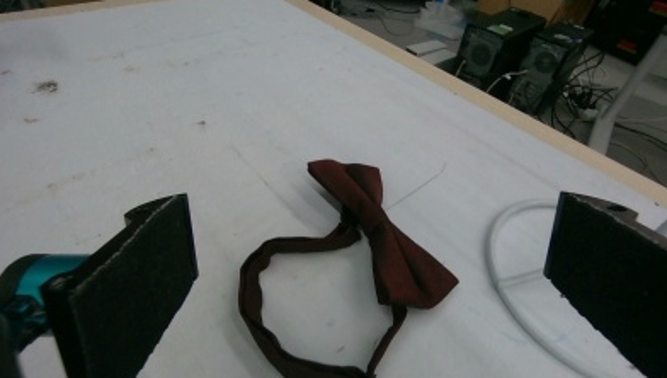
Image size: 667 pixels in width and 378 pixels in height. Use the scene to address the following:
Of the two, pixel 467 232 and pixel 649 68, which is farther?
pixel 649 68

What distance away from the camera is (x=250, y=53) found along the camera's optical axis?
0.422 metres

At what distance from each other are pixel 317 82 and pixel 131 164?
0.653 ft

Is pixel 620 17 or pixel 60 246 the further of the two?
pixel 620 17

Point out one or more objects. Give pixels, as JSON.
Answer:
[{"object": "bow tie", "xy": [381, 235]}]

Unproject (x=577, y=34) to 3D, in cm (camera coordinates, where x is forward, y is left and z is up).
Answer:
(147.3, -96.8, 61.1)

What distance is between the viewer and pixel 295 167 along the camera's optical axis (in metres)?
0.288

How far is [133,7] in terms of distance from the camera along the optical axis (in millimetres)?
497

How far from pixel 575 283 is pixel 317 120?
276 millimetres

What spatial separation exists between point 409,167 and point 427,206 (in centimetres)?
4.3

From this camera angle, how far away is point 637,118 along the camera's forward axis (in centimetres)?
179.1

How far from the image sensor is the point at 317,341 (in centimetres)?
19.3

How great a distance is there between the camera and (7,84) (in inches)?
13.28

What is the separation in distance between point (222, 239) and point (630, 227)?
0.681ft

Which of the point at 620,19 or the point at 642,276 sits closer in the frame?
the point at 642,276

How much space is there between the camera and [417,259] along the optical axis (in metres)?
0.218

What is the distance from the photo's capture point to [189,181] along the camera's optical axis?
26.7 centimetres

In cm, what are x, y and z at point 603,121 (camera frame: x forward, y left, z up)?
(159.6, -116.1, 28.9)
